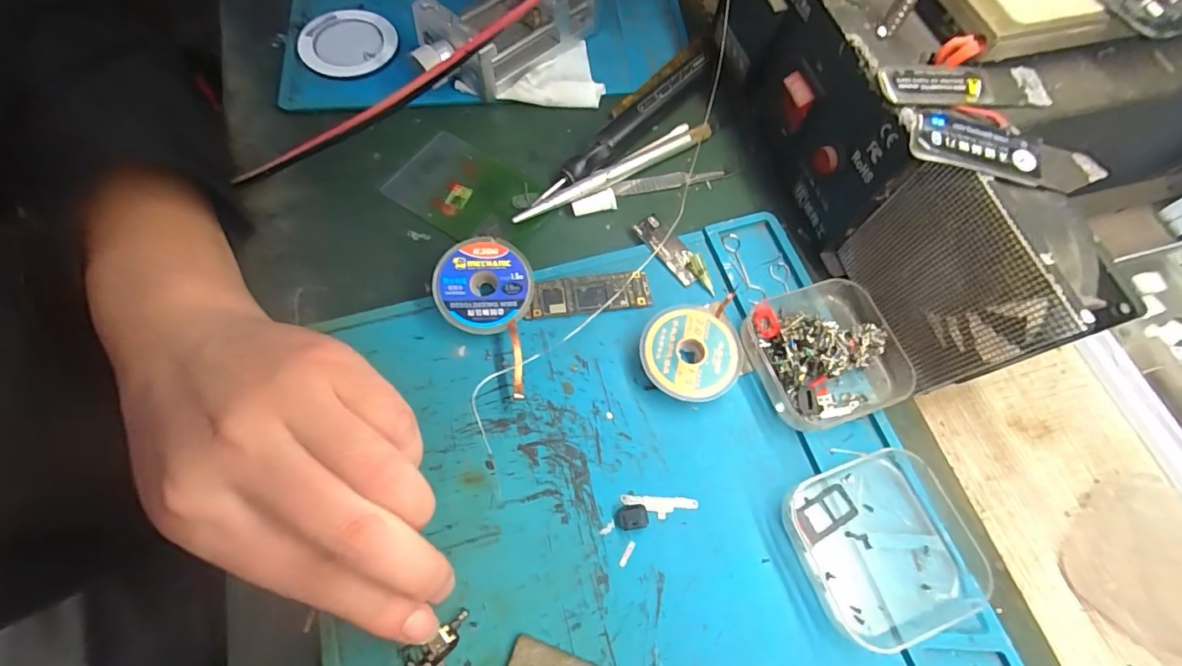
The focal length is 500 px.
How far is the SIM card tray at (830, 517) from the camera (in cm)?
20.4
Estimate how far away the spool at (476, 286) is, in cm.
23.8
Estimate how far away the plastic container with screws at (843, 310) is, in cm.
22.8
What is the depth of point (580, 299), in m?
0.242
